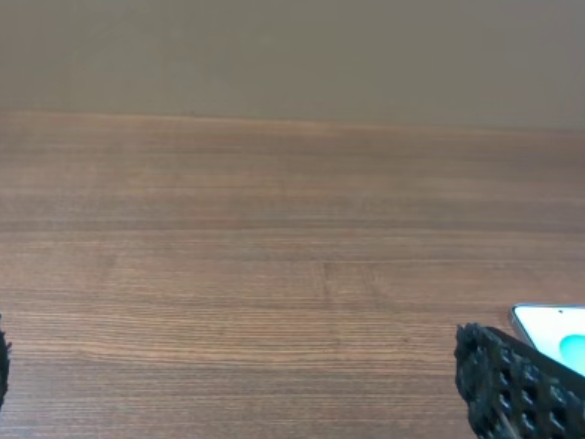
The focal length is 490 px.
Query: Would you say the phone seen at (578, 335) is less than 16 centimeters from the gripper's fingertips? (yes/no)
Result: no
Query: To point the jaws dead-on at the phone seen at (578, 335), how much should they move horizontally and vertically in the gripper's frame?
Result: right: 22.5 centimeters, then down: 16.4 centimeters
